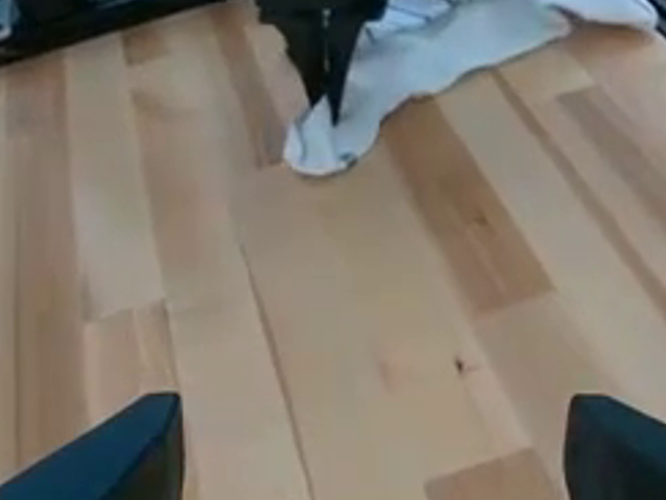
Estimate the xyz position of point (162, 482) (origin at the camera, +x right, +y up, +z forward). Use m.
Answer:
(-0.018, -0.024, 0.091)

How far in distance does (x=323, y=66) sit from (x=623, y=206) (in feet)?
0.584

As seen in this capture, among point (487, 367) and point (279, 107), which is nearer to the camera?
point (487, 367)

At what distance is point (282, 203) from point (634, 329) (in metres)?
0.196

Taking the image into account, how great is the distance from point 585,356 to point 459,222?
10.3cm

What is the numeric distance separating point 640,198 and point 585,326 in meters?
0.088

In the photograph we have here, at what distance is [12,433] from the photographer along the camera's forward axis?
39.8 cm

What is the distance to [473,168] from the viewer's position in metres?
0.480

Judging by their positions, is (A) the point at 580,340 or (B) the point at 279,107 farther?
(B) the point at 279,107

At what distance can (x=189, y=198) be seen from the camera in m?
0.501

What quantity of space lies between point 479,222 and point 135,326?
180mm

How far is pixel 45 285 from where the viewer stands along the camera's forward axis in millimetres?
469

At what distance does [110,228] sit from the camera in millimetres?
494

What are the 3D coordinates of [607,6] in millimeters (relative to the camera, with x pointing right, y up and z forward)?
(166, 147, 548)

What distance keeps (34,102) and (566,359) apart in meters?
0.409

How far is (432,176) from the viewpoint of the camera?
48.0 centimetres

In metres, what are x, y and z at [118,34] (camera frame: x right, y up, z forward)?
(-0.159, 0.159, 0.654)

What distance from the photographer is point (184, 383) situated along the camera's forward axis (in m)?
0.404

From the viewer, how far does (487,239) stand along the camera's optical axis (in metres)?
0.439

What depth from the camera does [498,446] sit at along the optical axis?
0.354 meters
